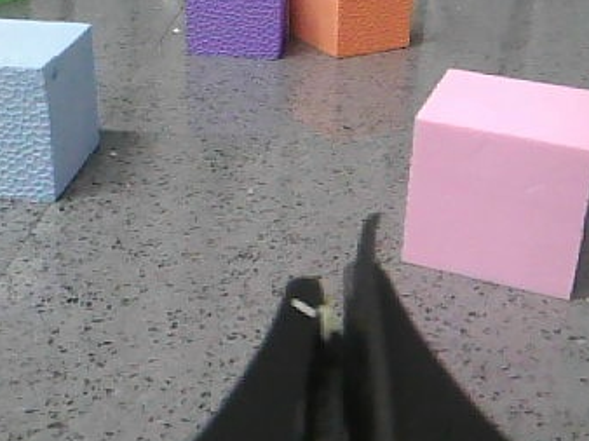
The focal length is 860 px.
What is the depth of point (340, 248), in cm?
33.3
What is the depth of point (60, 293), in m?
0.297
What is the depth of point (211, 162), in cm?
40.0
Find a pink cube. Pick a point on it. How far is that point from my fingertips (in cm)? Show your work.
Where the fingertips would meet: pixel (346, 340), depth ≈ 11.7 cm
Pink cube: pixel (504, 178), depth ≈ 29.8 cm
Forward = object depth - fingertip depth = 29.8 - 11.7 = 18.1 cm
Right of the fingertips ≈ 6.0 cm
Down from the fingertips ≈ -0.6 cm
Distance = sqrt(forward^2 + right^2 + down^2) = sqrt(18.1^2 + 6.0^2 + (-0.6)^2) = 19.1 cm
